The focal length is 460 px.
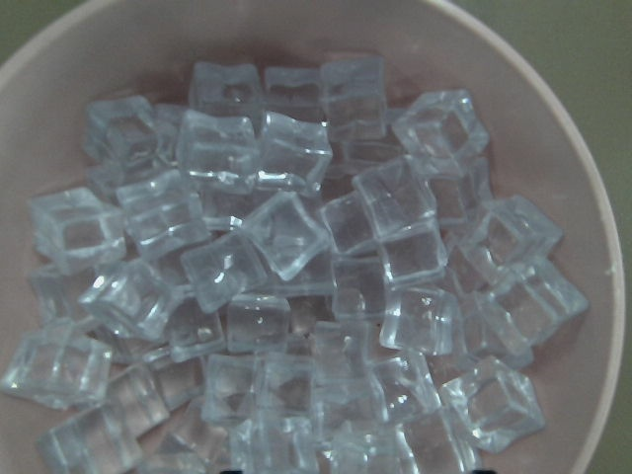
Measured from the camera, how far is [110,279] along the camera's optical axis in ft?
0.51

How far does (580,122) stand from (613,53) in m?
0.04

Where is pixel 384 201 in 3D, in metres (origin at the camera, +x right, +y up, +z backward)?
(0.025, 0.013, -0.171)

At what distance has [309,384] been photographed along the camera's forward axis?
7.03 inches

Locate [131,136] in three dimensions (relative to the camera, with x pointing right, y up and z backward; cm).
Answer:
(-6.2, 3.3, -15.3)

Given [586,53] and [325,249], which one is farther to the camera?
[586,53]

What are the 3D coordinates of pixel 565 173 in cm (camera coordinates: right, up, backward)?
(7.7, 1.9, -14.2)

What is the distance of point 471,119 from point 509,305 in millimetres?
68

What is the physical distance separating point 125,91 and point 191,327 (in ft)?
0.28

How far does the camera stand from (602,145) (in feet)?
0.78

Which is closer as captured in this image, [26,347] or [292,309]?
[26,347]

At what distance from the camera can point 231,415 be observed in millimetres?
172

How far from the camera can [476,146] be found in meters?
0.16

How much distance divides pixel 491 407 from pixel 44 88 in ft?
0.59

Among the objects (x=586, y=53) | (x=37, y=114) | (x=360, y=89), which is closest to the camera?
(x=37, y=114)

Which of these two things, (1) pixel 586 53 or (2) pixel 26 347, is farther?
(1) pixel 586 53

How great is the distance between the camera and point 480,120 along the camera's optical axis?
6.17 inches

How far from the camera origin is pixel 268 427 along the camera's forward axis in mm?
172

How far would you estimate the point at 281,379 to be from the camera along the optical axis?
0.18m

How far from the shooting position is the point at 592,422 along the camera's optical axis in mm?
141

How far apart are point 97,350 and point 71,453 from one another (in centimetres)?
3.4

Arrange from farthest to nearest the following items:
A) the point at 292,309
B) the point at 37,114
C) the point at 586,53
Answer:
the point at 586,53
the point at 292,309
the point at 37,114

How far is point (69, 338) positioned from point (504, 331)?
152 millimetres
